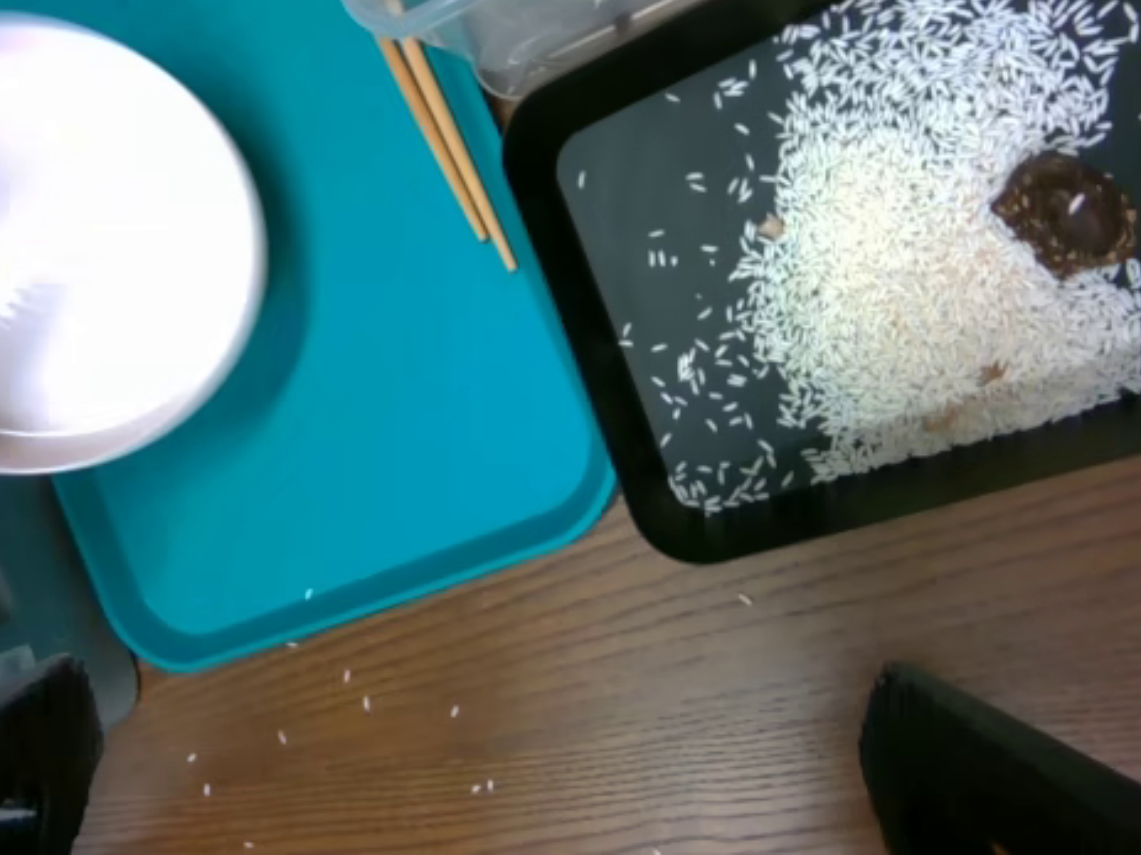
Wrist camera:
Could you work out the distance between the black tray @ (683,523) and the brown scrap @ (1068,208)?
0.170 m
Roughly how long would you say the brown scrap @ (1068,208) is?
0.044 m
